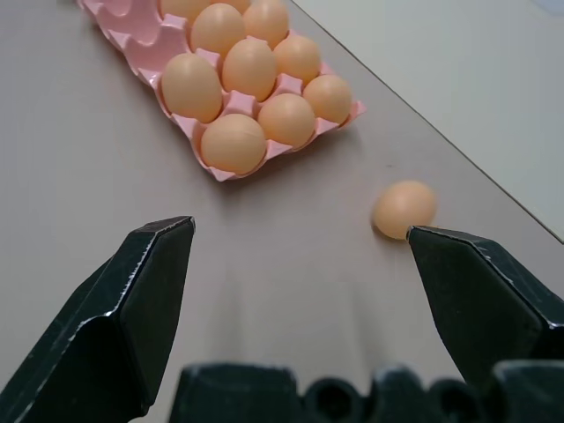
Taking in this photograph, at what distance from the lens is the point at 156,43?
0.877 feet

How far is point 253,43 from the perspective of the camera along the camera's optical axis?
10.01 inches

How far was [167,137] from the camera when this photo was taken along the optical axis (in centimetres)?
25.8

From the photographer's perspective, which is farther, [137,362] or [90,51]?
[90,51]

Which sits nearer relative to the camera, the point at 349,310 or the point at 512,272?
the point at 512,272

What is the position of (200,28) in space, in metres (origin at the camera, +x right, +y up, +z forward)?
(-0.059, 0.139, 0.263)

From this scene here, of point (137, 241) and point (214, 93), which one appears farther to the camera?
point (214, 93)

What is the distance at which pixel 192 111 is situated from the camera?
0.231 metres

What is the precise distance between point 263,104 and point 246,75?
0.023 meters

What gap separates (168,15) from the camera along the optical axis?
27.2 cm

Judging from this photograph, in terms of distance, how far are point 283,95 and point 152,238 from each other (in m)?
0.194

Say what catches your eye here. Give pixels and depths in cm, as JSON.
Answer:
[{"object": "lone egg", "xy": [404, 209], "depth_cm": 22.6}]

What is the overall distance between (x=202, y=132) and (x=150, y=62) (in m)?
0.086

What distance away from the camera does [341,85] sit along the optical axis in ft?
0.845

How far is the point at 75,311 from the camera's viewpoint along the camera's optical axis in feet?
0.188

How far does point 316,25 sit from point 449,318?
0.382 metres

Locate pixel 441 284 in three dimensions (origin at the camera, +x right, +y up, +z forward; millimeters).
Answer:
(41, -18, 86)

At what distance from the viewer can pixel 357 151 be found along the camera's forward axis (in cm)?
28.1
